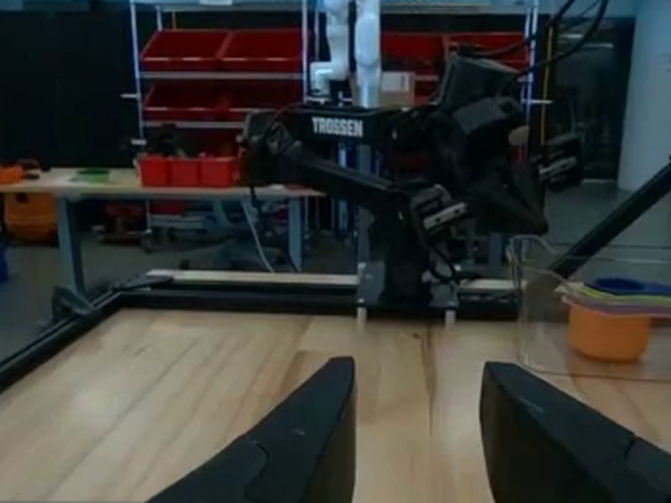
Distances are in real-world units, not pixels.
Pixel (521, 308) and pixel (24, 496) are 51.4 centimeters apart.
Pixel (252, 308) has a depth from the camera of 80.1 centimeters.
Seen from the camera, pixel (62, 236) lies at a depth of 347.7 centimeters.
The camera is separated from pixel (24, 496) by 42.7 centimeters.
